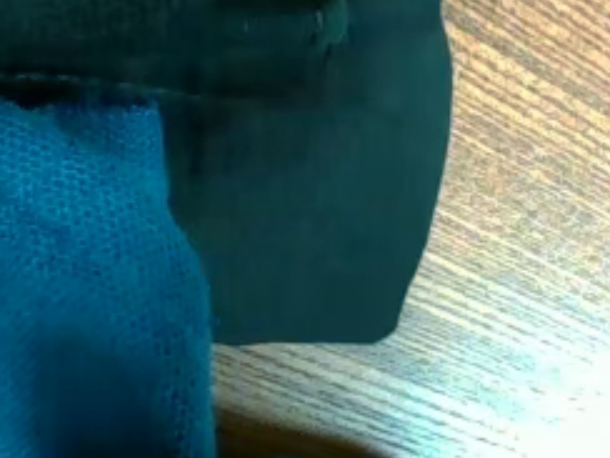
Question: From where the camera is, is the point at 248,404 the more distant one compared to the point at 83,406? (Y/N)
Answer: Y

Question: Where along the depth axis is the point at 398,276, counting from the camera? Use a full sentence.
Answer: The image puts the point at 398,276 at a depth of 0.136 m.

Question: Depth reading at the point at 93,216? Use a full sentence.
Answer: Seen from the camera, the point at 93,216 lies at a depth of 0.088 m.

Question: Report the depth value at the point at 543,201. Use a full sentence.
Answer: The distance from the camera to the point at 543,201 comes out to 0.175 m.

